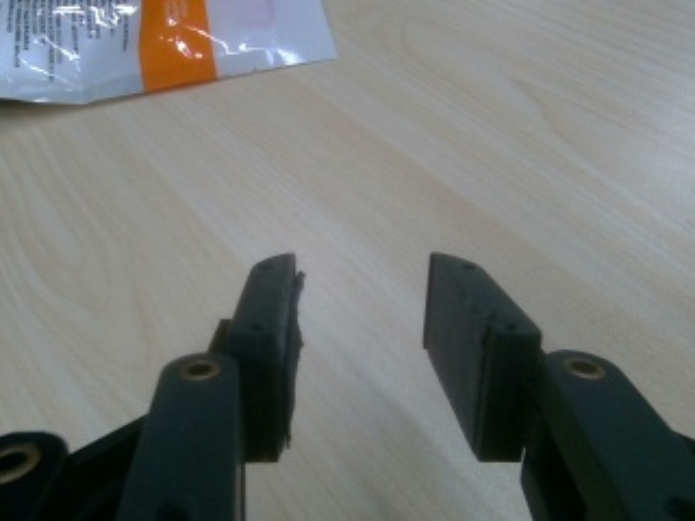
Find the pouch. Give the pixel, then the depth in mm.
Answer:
(142, 44), 229 mm

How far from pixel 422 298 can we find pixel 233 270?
67 millimetres

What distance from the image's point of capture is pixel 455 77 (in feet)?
0.731

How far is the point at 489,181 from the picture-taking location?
0.187 metres

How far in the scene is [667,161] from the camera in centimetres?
18.9

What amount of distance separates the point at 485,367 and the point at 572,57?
8.14 inches

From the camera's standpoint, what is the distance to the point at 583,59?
22.6 cm

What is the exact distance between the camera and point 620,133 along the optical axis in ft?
0.652

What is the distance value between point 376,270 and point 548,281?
5.7 cm

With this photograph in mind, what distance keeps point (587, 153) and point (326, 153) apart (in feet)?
0.342

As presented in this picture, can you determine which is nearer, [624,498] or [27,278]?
[624,498]

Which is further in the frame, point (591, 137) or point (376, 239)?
point (591, 137)

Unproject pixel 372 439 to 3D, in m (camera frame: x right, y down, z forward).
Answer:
(0.007, 0.051, 0.135)

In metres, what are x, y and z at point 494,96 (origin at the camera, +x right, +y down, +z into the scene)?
(0.065, -0.073, 0.214)

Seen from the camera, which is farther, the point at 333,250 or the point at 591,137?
the point at 591,137

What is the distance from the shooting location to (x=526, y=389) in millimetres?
75

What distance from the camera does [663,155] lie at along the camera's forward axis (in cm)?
19.1

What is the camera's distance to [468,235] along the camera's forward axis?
0.567 feet
